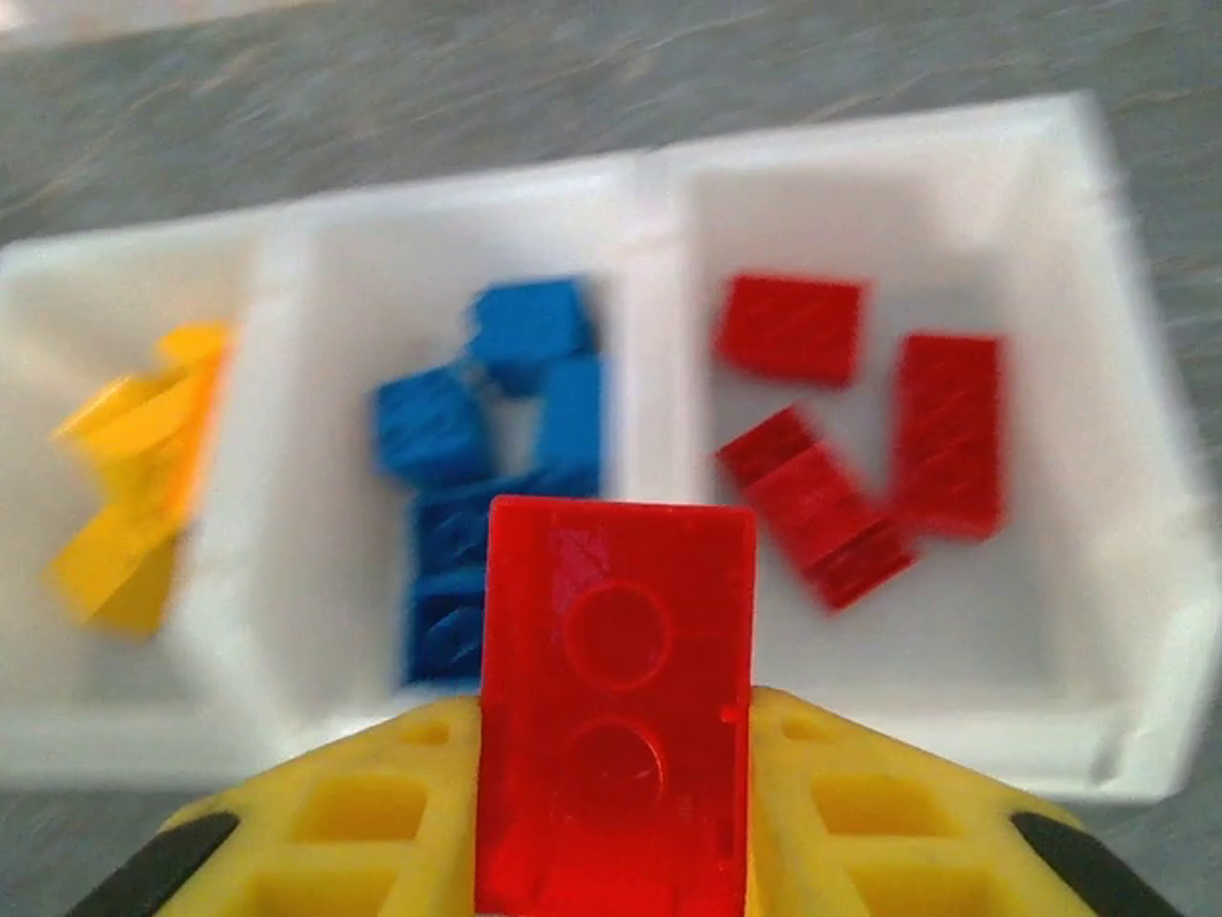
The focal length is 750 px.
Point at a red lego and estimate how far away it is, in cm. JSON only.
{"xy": [617, 619], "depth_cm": 8.3}
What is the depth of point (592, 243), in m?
0.251
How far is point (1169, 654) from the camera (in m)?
0.162
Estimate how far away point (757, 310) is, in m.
0.258
